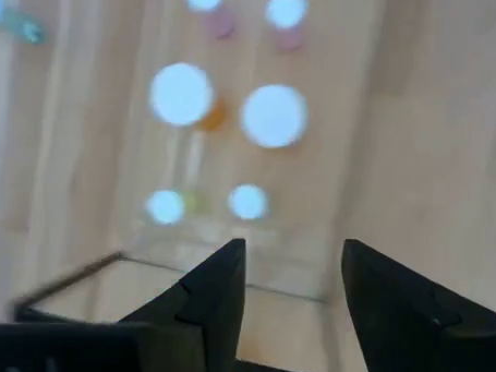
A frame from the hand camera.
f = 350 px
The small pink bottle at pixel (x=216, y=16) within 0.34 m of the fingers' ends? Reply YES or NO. YES
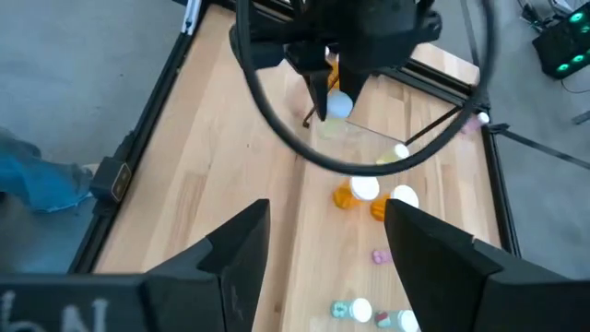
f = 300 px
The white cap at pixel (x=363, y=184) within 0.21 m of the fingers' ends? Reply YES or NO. NO
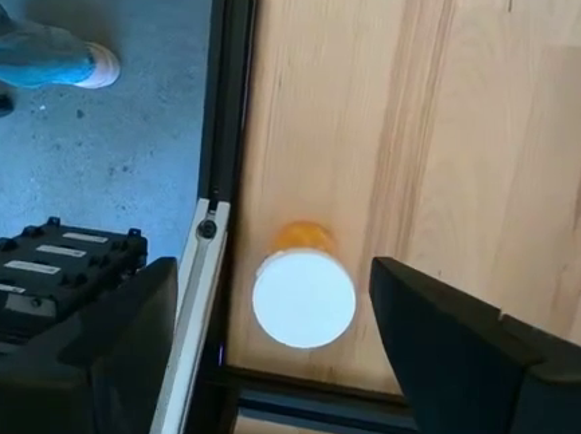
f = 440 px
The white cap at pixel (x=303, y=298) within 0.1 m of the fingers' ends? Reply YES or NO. YES
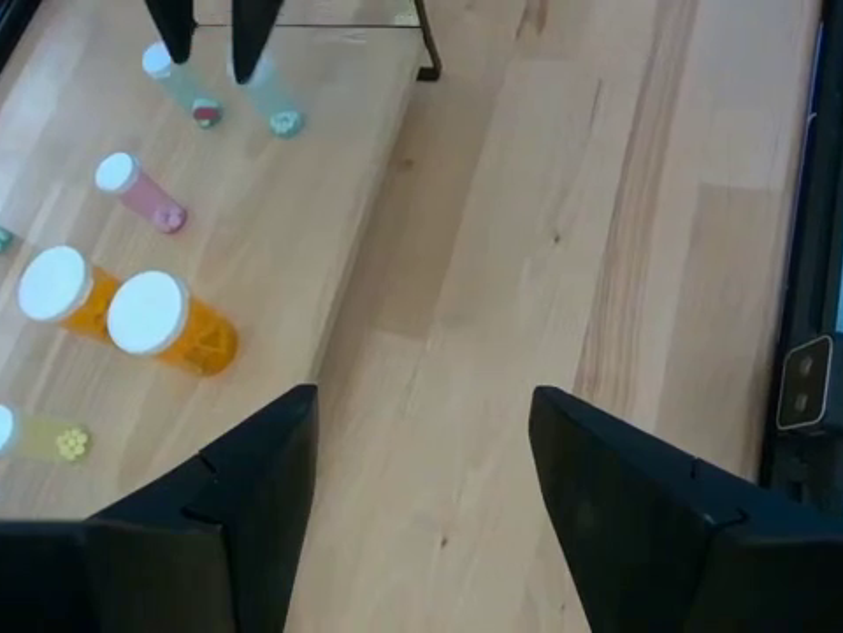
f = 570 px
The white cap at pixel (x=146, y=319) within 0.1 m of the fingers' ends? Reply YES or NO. NO
